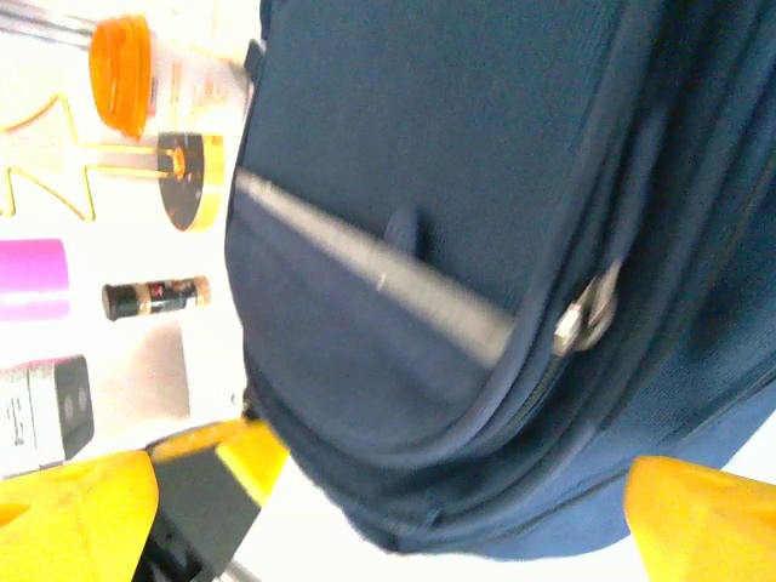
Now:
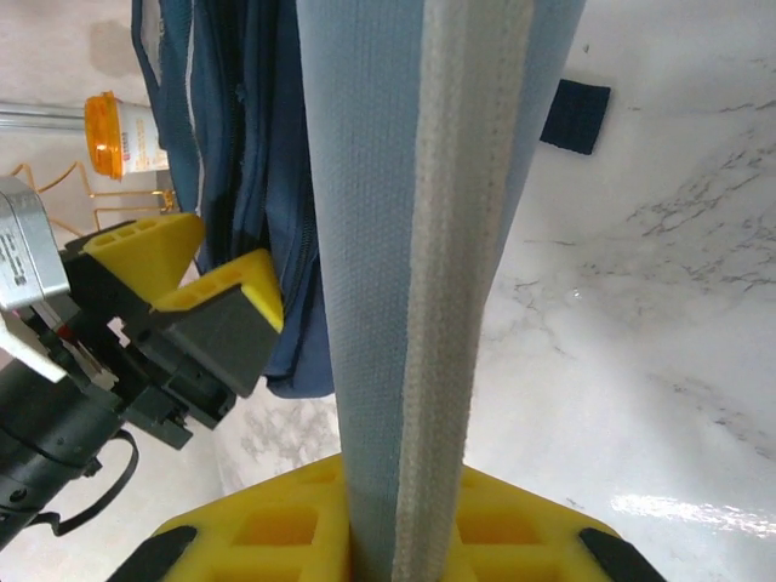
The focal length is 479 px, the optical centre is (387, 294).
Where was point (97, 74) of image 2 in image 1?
out of view
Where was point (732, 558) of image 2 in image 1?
out of view
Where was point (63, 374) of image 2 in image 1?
out of view
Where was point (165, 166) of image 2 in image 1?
[198, 129]
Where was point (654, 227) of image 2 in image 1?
out of view
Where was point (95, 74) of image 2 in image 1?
out of view
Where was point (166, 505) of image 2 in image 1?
hidden
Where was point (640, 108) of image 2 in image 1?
out of view
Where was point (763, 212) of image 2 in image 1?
out of view
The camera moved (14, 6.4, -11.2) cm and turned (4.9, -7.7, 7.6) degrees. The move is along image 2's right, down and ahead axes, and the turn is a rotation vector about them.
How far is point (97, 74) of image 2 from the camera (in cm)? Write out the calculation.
Match in image 1: out of view, so can't triangulate
Depth by eye ≈ 73.4 cm
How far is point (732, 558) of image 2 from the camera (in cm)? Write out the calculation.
Match in image 1: out of view, so can't triangulate
Depth by eye ≈ 15.7 cm
